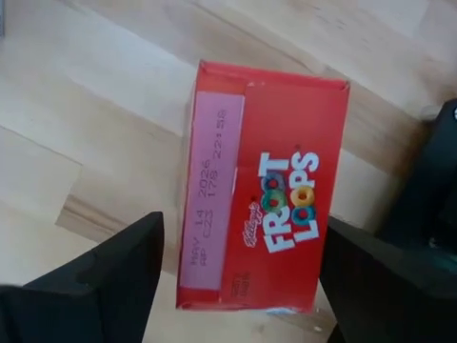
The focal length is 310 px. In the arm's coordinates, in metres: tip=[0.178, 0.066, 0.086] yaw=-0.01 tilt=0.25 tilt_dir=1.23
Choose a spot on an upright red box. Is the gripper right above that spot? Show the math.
Upright red box: pixel (263, 214)
Going straight down, the gripper lands at: (239, 225)
Offset right in the picture ≈ 0.003 m
Offset up in the picture ≈ 0.009 m
Picture right, in the arm's axes = (cos(yaw), sin(yaw)) = (cos(-0.01), sin(-0.01)) = (1.000, -0.010)
Picture up, in the arm's axes = (-sin(yaw), cos(yaw)) = (0.010, 1.000)
Move = offset right × picture right + offset up × picture up = 0.003 × (1.000, -0.010) + 0.009 × (0.010, 1.000) = (0.003, 0.009) m
Goal = tip + move = (0.178, 0.066) + (0.003, 0.009) = (0.181, 0.075) m
Distance to move = √(0.003² + 0.009²) = 0.009 m
Lined up (within 0.02 m)? 0.009 < 0.02, so yes
